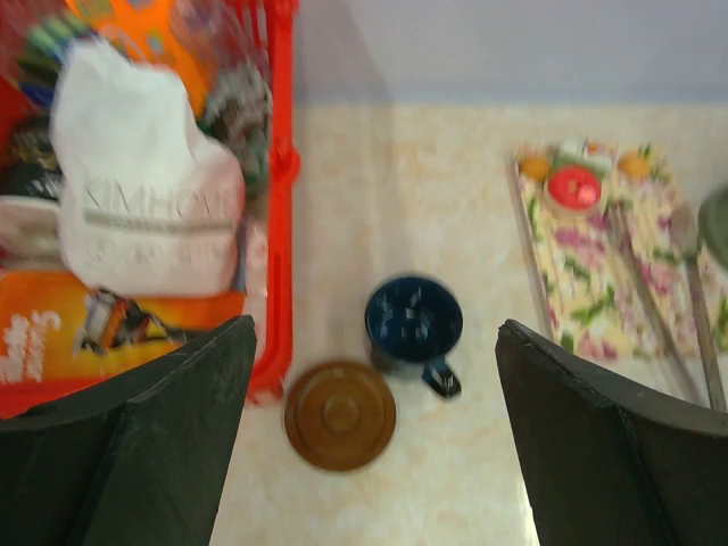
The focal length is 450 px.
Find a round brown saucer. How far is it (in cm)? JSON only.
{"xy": [339, 406], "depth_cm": 46.9}
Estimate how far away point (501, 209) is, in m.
0.633
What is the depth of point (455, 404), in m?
0.485
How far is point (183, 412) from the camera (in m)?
0.097
